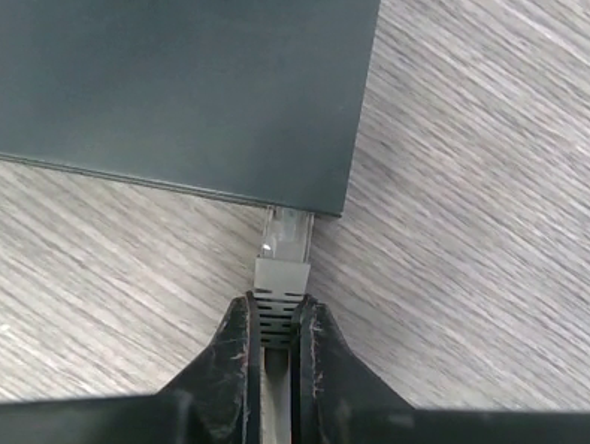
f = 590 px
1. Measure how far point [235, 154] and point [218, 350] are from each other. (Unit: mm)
46 mm.
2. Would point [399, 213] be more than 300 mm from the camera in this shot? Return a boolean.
False
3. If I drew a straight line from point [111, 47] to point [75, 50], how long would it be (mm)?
8 mm.
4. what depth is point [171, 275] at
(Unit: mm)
155 mm.
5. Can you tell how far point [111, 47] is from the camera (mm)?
131 mm.
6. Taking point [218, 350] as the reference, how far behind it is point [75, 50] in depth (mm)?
26 mm.
